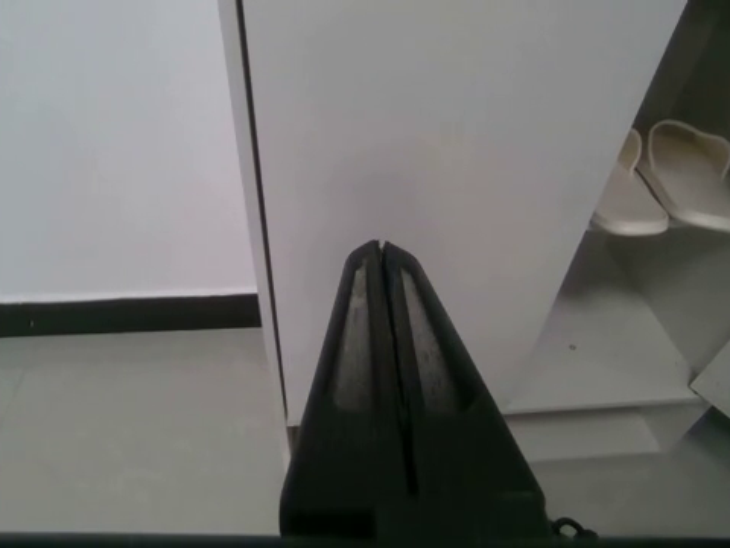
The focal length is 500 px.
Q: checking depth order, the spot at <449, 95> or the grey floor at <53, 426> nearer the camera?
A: spot at <449, 95>
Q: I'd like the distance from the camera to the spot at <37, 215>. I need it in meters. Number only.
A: 0.644
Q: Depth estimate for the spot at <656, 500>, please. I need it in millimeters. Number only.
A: 664
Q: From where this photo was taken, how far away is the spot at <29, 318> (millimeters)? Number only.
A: 755
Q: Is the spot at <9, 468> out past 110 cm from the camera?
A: No.
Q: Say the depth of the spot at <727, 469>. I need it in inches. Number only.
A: 27.6
